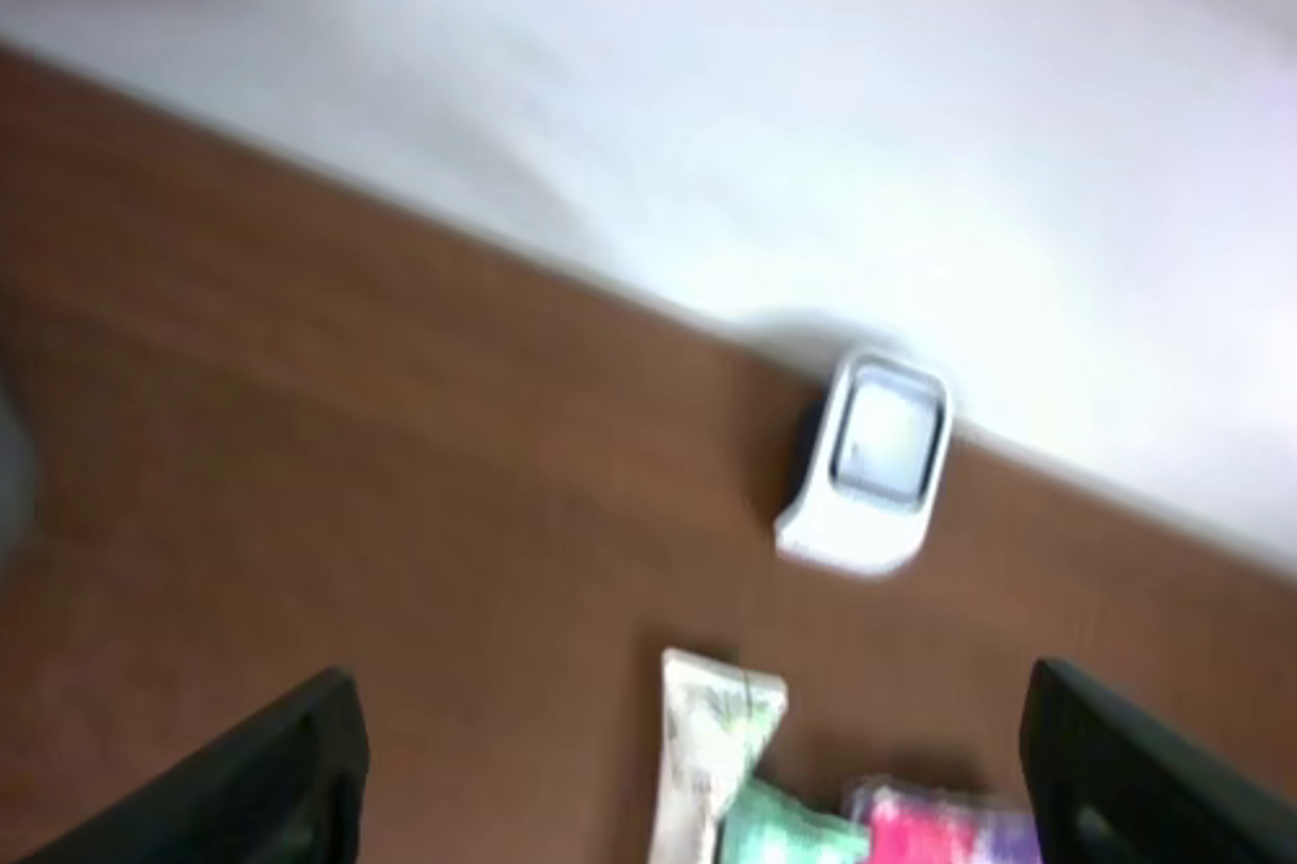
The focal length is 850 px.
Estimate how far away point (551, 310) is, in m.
0.583
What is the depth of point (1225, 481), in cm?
65.2
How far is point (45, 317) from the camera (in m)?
0.467
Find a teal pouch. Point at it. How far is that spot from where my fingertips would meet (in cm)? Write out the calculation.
Where the fingertips would meet: at (693, 710), depth ≈ 9.5 cm
Teal pouch: at (782, 839), depth ≈ 47.0 cm
Forward = object depth - fingertip depth = 47.0 - 9.5 = 37.5 cm
Right of the fingertips ≈ 4.6 cm
Down from the fingertips ≈ 20.6 cm
Total distance = √(forward² + right² + down²) = √(37.5² + 4.6² + 20.6²) = 43.0 cm
